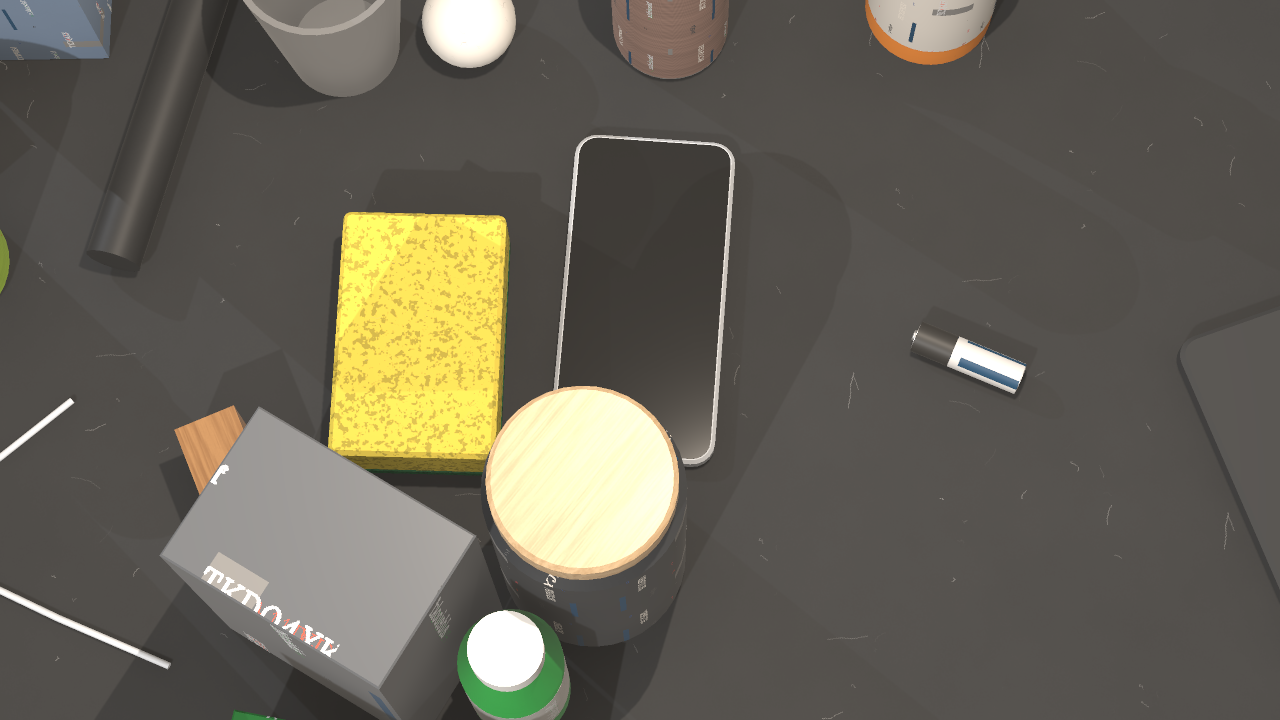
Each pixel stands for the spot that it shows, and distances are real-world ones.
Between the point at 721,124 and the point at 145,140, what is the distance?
0.855ft

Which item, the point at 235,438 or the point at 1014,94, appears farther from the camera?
the point at 1014,94

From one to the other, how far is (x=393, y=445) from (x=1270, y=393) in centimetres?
38.3

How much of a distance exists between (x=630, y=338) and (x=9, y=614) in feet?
0.973

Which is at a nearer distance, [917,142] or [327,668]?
[327,668]

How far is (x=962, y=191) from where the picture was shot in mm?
1137

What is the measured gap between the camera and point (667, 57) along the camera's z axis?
1.125 meters

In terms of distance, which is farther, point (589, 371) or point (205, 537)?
point (589, 371)

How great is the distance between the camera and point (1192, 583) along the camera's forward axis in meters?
1.085

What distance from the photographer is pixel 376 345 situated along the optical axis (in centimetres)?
108.5

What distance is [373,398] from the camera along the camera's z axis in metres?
1.078

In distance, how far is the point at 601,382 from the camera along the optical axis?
110.5cm

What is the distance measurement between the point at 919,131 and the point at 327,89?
10.69 inches

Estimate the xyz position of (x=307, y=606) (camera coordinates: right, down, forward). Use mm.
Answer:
(-123, 92, 928)

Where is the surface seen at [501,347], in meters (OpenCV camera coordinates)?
(-0.061, -0.005, 1.093)

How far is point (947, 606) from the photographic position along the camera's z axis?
1.084 m

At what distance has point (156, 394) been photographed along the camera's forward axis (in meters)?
1.115
